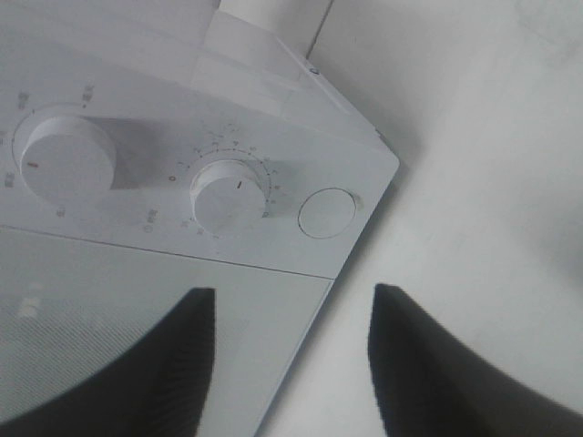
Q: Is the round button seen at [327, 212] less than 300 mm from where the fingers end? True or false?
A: true
